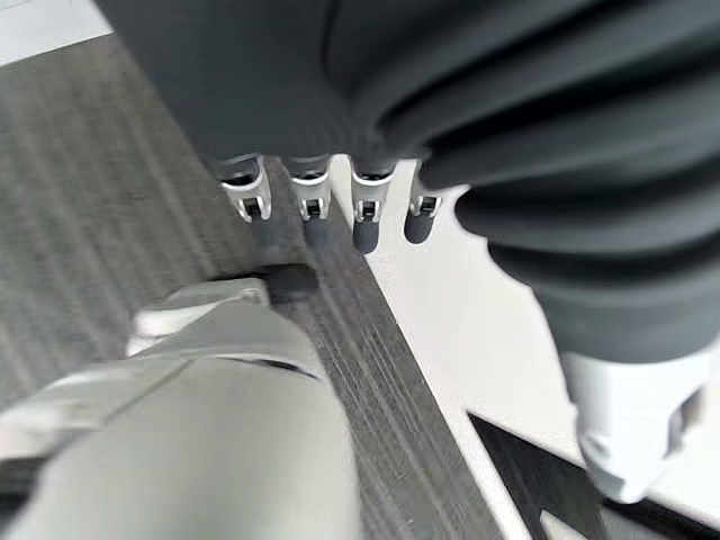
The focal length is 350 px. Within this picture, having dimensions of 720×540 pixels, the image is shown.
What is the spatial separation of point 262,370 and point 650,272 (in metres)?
0.146

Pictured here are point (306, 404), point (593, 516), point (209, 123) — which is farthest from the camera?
point (593, 516)

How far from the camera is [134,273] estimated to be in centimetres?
55.2

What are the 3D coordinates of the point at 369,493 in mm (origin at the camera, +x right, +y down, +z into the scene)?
(3, 382, 661)

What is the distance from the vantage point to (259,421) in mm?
133

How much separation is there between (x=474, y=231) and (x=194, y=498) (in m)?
0.108

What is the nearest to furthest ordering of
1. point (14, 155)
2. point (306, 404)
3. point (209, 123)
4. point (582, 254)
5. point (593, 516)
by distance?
point (582, 254) < point (209, 123) < point (306, 404) < point (593, 516) < point (14, 155)

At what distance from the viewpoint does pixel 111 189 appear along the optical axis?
0.541 metres

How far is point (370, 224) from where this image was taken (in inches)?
6.40

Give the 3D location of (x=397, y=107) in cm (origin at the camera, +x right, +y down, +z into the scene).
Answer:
(0.5, -3.2, 6.0)

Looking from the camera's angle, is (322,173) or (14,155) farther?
(14,155)

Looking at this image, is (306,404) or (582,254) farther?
(306,404)

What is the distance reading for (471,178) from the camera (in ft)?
0.201

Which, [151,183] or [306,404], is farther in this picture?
[151,183]

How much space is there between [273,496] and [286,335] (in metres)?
0.090

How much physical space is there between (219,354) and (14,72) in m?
0.670

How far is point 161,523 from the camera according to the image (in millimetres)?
95

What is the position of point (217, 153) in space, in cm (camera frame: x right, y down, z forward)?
(-3.9, -3.5, 9.0)

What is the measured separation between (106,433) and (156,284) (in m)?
0.515

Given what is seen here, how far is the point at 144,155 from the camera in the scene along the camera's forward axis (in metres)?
0.551

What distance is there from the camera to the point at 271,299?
1.958 feet

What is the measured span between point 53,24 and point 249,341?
65.5cm

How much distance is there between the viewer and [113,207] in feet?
1.778
